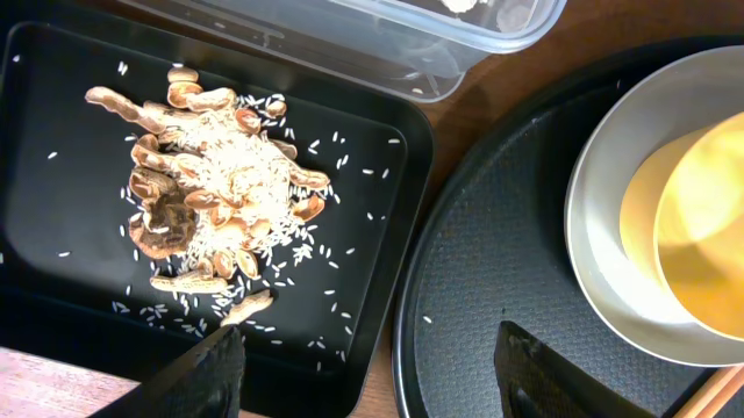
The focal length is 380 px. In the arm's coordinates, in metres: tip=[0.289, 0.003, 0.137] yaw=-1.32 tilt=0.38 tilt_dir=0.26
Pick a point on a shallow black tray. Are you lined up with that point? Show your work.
Shallow black tray: at (384, 221)
Going straight down, the gripper lands at: (371, 245)
Gap right in the picture ~ 0.007 m
Gap up in the picture ~ 0.016 m
Picture right, in the arm's axes = (cos(yaw), sin(yaw)) = (cos(-1.32), sin(-1.32)) = (0.248, -0.969)
Picture up, in the arm's axes = (-sin(yaw), cos(yaw)) = (0.969, 0.248)
Move = gap right * picture right + gap up * picture up = 0.007 * (0.248, -0.969) + 0.016 * (0.969, 0.248) = (0.017, -0.003) m
New position = tip + move = (0.289, 0.003) + (0.017, -0.003) = (0.306, 0.000) m
Distance to move = sqrt(0.017**2 + (-0.003)**2) = 0.017 m
Lined up (within 0.02 m)? 0.017 < 0.02, so yes
